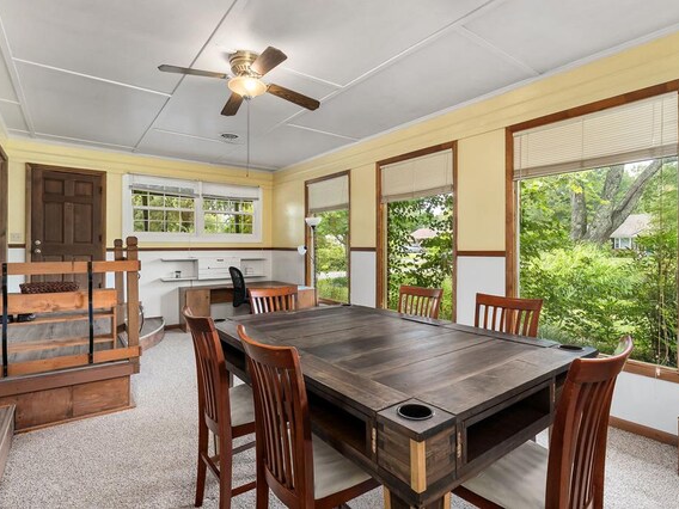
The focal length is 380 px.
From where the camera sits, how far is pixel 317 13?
223 cm

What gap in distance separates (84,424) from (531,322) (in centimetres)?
306

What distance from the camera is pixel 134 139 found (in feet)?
15.4

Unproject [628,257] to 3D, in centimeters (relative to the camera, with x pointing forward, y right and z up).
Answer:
(283, 212, -2)

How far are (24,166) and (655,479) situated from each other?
6.62 metres

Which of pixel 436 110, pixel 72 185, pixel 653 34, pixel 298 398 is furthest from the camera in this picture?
pixel 72 185

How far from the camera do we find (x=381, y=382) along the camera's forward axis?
1.29 meters

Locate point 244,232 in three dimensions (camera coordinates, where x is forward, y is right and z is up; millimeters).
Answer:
(6442, -1622, 377)

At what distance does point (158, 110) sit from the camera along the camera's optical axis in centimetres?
375

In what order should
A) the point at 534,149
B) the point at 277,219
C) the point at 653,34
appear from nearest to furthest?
the point at 653,34
the point at 534,149
the point at 277,219

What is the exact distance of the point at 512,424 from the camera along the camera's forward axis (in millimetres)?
1340

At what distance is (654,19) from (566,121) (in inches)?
30.2

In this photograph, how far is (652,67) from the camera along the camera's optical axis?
2537 mm

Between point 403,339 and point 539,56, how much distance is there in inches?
91.3

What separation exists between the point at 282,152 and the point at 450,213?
2597mm

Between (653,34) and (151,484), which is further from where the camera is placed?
(653,34)

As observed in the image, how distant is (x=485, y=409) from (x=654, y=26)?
2.72m

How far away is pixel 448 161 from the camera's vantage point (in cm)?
382

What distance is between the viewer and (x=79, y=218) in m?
5.05

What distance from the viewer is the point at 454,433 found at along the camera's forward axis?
1.03 meters

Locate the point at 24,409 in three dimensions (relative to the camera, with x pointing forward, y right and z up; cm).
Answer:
(254, -214, -105)

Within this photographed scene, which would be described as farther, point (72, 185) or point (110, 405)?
point (72, 185)

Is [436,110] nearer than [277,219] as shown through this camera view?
Yes
